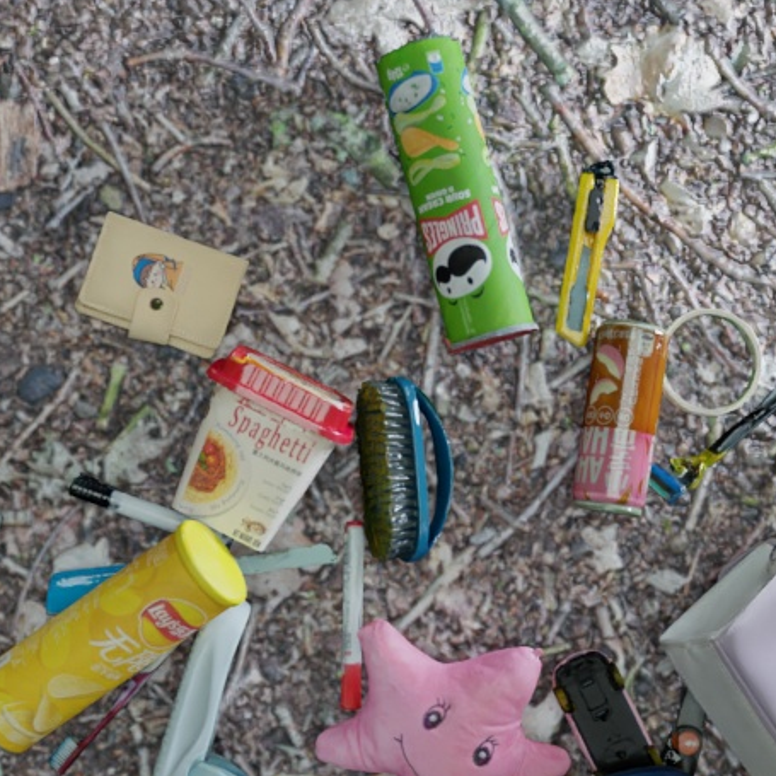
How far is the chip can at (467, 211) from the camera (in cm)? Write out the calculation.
Edges: (414, 40), (494, 344)
True size across the view ≈ 24.1 cm
Size in the image = √((494 − 414)² + (344 − 40)²) = 314 px
Focal length ≈ 1560 px
Distance from the camera = focal length × true size / size in the image = 1560 × 24.1 / 314 = 119.7 cm
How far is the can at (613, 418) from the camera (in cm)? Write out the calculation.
Edges: (636, 321), (608, 512)
True size across the view ≈ 15.1 cm
Size in the image = √((636 − 608)² + (512 − 321)²) = 193 px
Distance from the camera = focal length × true size / size in the image = 1560 × 15.1 / 193 = 122.1 cm
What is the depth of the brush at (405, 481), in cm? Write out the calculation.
Edges: (399, 376), (413, 562)
True size across the view ≈ 14.4 cm
Size in the image = √((413 − 399)² + (562 − 376)²) = 187 px
Distance from the camera = focal length × true size / size in the image = 1560 × 14.4 / 187 = 120.1 cm
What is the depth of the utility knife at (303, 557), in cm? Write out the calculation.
Edges: (45, 594), (330, 546)
True size across the view ≈ 22.1 cm
Size in the image = √((330 − 45)² + (594 − 546)²) = 289 px
Distance from the camera = focal length × true size / size in the image = 1560 × 22.1 / 289 = 119.3 cm
